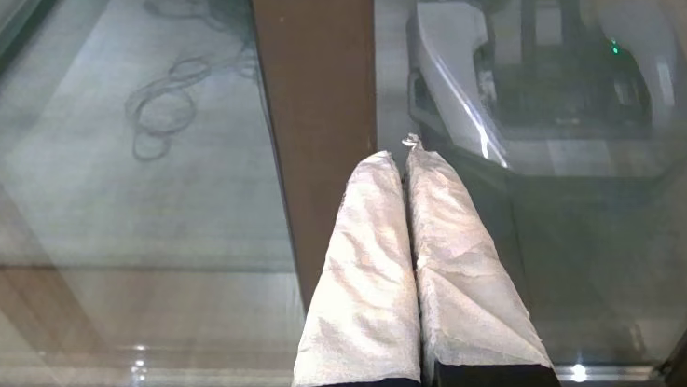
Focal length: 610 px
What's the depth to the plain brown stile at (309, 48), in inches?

Maybe 8.6 in.

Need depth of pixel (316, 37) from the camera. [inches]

About 8.5 in from the camera.

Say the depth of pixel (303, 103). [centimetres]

It's 24.0 cm away.

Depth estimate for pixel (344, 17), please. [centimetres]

Depth: 21.1 cm.

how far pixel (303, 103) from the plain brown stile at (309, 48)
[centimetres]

Close to 2.7 cm.

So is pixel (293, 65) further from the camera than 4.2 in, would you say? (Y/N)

Y.

